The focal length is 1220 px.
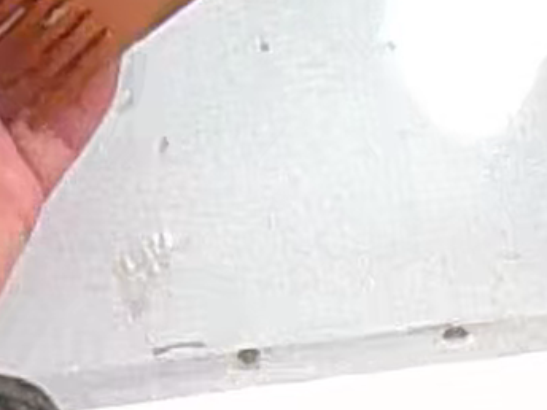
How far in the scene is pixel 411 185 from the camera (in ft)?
1.393

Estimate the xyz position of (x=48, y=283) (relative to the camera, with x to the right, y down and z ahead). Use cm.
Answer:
(-7.1, 2.5, 38.3)

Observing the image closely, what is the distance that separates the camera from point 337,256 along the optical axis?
0.418 m

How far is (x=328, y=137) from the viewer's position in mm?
418

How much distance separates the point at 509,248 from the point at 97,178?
0.478 feet

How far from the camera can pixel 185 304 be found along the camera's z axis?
402 millimetres

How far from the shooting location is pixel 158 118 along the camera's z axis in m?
0.403

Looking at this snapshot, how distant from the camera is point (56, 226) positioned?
38.6 centimetres

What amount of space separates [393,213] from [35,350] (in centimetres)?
13.0

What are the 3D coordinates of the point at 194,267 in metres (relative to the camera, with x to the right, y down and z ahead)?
(-0.026, 0.021, 0.405)

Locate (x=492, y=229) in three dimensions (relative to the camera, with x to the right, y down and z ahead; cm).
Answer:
(7.5, 0.8, 43.3)

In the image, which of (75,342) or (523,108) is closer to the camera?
(75,342)

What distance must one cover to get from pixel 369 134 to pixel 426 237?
4.1 centimetres

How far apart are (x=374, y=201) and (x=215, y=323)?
0.227 ft

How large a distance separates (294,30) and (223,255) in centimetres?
8.0

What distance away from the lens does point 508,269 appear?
434mm

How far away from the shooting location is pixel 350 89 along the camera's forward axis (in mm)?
419

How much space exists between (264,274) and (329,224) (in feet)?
0.093

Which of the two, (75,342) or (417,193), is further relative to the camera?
(417,193)

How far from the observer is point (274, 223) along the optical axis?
0.414 m
